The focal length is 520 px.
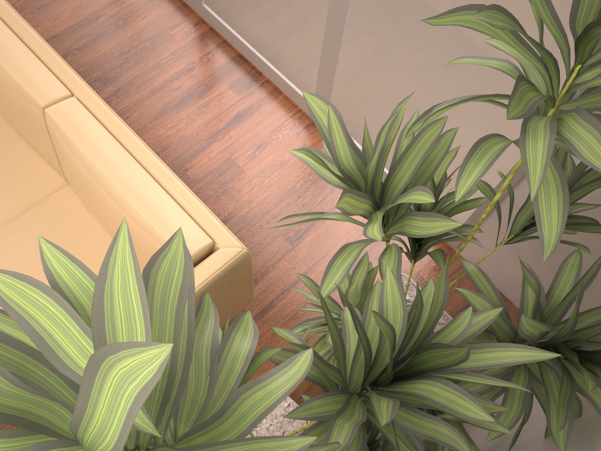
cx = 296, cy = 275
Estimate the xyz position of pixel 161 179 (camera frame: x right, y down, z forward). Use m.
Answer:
(-0.48, -0.34, 1.84)

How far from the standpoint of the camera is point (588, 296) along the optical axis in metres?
2.19

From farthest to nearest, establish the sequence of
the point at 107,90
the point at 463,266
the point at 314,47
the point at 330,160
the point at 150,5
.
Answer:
the point at 150,5 → the point at 107,90 → the point at 314,47 → the point at 463,266 → the point at 330,160

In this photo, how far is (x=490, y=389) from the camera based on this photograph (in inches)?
52.5

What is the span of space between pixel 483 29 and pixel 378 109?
53.5 inches

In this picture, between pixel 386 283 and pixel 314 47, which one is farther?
pixel 314 47

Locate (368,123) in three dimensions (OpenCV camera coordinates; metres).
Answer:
(0.35, -0.75, 2.54)

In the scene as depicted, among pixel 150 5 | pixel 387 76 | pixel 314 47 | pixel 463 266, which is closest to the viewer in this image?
pixel 463 266

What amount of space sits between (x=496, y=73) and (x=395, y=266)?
90 cm

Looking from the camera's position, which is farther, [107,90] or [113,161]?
[107,90]

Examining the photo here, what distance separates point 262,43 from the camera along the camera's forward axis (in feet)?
9.14

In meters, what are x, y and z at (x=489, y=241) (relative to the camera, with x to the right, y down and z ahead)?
(0.91, -0.16, 2.44)

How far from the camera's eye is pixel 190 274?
673mm

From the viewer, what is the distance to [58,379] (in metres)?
0.68

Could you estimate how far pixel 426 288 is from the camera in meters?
1.27

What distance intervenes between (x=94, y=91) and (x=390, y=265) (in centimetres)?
134

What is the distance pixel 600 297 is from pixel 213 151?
1986 mm

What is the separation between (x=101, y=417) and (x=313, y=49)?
92.8 inches

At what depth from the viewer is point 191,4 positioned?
3.08 m

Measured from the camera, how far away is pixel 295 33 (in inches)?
98.6

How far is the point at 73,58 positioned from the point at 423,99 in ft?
6.67

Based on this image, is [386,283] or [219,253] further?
[219,253]

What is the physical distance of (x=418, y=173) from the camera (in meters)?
1.39
